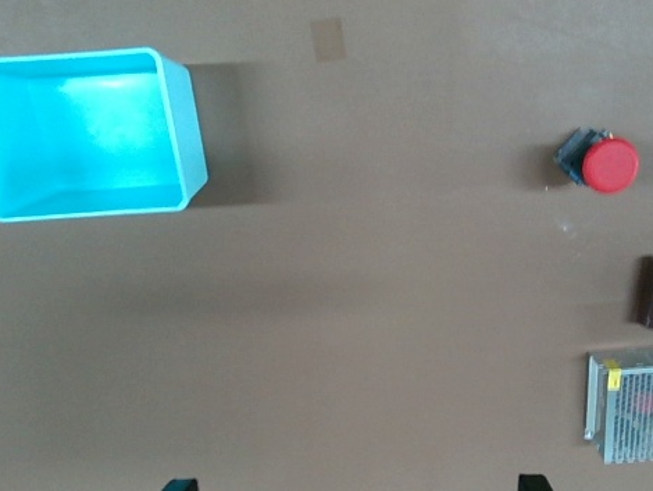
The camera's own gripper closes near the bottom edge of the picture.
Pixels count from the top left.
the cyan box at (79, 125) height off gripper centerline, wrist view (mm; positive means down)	-167
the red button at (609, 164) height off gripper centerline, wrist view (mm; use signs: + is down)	-127
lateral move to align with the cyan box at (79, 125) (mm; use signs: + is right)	-245
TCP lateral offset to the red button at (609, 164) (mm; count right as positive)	156
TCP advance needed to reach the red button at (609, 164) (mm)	215
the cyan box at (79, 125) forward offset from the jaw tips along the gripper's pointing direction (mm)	281
